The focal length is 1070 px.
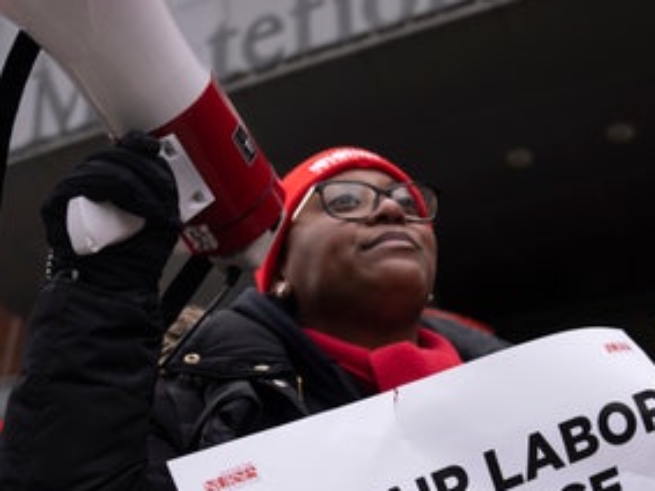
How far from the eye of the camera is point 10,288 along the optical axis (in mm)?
10564

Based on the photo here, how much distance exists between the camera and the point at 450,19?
7.25m

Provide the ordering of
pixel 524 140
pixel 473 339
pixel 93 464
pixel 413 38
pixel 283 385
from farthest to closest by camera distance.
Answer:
pixel 524 140
pixel 413 38
pixel 473 339
pixel 283 385
pixel 93 464

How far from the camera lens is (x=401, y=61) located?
7.76 meters

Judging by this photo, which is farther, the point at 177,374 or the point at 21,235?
the point at 21,235

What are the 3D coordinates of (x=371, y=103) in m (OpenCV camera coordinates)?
(0.34, -1.10, 8.37)

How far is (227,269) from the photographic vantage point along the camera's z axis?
1.76 metres

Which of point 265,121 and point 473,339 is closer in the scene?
point 473,339

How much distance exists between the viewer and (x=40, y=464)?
3.95ft

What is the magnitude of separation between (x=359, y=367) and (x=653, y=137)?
7852 millimetres

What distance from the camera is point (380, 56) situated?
7.68m

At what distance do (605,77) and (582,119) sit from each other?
0.72 m

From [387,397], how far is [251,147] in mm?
527

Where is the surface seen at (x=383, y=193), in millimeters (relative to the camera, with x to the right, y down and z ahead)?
(96, -89, 1842)

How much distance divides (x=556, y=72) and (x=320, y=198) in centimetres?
650

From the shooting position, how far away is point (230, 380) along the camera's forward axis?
146 centimetres

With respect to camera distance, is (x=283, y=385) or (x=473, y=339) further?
(x=473, y=339)

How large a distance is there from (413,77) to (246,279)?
6.37 m

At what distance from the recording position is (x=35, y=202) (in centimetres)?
852

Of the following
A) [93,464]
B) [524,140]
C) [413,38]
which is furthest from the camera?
[524,140]

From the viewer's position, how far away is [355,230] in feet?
5.82

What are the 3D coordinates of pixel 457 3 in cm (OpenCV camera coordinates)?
(87, -161, 722)

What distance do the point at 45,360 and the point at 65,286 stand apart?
0.10 meters
